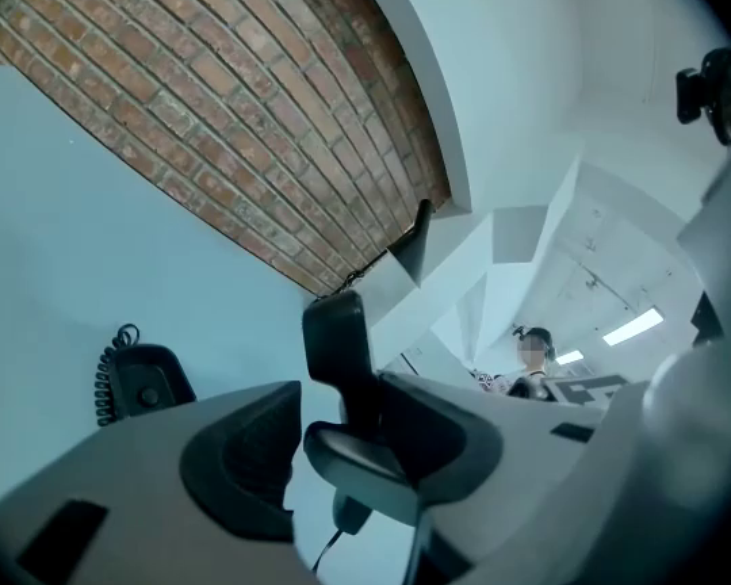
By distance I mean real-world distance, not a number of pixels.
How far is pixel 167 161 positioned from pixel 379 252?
2.349 feet

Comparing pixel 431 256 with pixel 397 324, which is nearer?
pixel 431 256

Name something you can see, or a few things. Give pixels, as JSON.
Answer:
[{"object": "person", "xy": [529, 350]}]

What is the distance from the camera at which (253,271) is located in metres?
0.46

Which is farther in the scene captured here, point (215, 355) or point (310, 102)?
point (310, 102)

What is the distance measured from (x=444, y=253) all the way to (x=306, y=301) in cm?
51.0

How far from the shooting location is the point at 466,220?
72.2 centimetres

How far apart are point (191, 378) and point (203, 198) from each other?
15.87 inches

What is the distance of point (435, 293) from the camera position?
816 mm

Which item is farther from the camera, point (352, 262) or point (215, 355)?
point (352, 262)

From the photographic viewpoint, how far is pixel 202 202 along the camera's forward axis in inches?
13.96

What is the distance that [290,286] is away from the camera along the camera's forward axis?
0.60 m

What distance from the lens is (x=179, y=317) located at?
20.0 cm

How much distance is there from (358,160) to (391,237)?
1.095 feet

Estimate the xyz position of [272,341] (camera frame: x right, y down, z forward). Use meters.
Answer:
(-0.170, 0.095, 0.353)

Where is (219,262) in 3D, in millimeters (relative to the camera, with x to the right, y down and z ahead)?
(-299, -59, 355)

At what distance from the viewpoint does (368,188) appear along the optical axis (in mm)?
579

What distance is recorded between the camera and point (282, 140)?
368 mm
